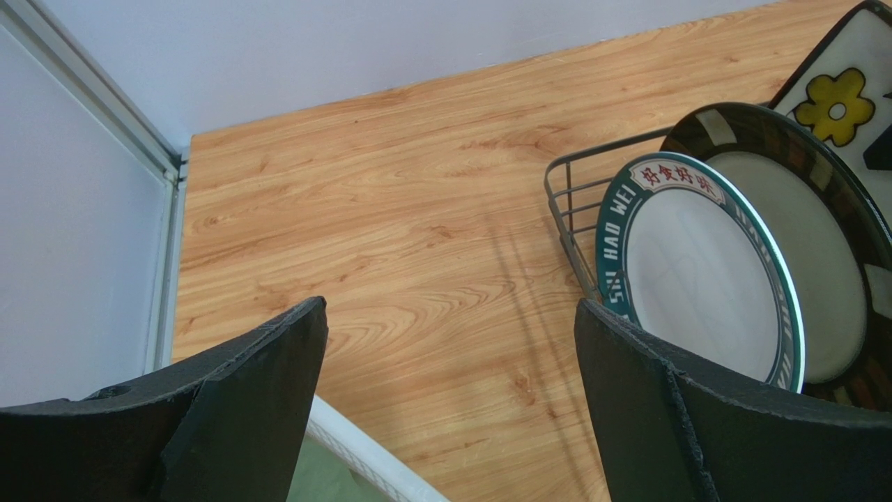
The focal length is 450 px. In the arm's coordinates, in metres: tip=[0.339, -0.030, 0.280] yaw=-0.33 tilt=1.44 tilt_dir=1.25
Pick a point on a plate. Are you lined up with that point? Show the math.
Plate: pixel (695, 281)
Going straight down, the gripper lands at: (486, 449)
Gap right in the image ≈ 0.144 m
Gap up in the image ≈ 0.079 m
Image right, in the arm's axes = (cos(yaw), sin(yaw)) = (cos(-0.33), sin(-0.33)) = (0.946, -0.324)
Image up, in the arm's axes = (-sin(yaw), cos(yaw)) = (0.324, 0.946)
Move = gap right · image right + gap up · image up = 0.144 · (0.946, -0.324) + 0.079 · (0.324, 0.946) = (0.162, 0.028) m
New position = tip + move = (0.339, -0.030) + (0.162, 0.028) = (0.501, -0.002) m
Length of the move = √(0.162² + 0.028²) = 0.164 m
Lined up (within 0.02 m)? 0.164 ≥ 0.02, so no
